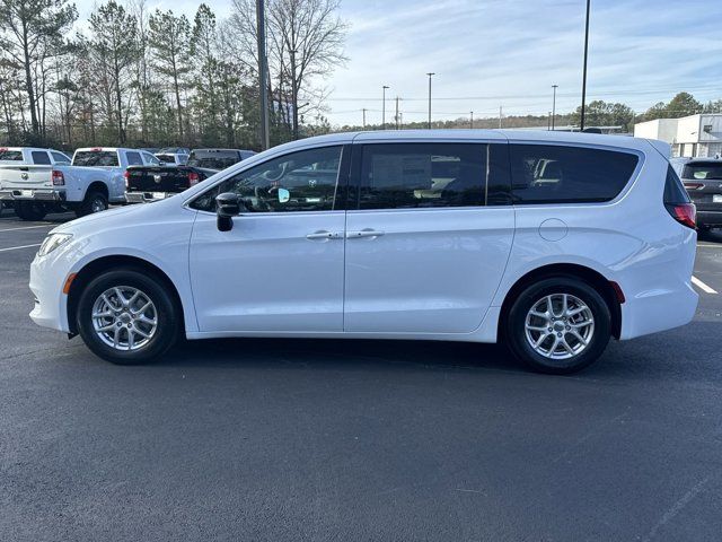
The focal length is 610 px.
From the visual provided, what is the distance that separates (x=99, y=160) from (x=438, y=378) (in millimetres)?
15041

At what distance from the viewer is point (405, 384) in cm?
474

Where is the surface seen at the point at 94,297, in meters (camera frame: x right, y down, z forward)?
(-2.21, 0.22, 5.02)

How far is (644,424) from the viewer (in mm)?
4062

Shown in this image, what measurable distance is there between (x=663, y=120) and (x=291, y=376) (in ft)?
213

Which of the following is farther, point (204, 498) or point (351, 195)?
point (351, 195)

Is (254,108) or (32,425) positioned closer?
(32,425)

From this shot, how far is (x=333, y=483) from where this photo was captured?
329cm

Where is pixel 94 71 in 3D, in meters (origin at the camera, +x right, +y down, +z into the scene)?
(-21.13, -15.77, 47.94)

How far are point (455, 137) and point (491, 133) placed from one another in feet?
1.08

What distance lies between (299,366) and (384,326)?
83 cm

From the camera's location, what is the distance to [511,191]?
486 cm

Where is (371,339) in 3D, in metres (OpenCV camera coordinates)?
(0.10, 0.62, 5.46)

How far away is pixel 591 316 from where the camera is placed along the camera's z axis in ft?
16.0

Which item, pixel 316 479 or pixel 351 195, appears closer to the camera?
pixel 316 479

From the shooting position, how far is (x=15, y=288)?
810 centimetres

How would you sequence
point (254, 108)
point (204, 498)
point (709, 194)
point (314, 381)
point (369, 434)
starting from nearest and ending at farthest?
point (204, 498)
point (369, 434)
point (314, 381)
point (709, 194)
point (254, 108)

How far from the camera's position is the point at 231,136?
5044 centimetres

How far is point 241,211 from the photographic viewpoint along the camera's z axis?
4.95m

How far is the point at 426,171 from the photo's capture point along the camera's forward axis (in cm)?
488

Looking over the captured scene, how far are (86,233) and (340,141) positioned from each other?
2.23 metres

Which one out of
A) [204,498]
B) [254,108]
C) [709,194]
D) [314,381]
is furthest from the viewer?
[254,108]

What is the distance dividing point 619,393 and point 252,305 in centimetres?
295
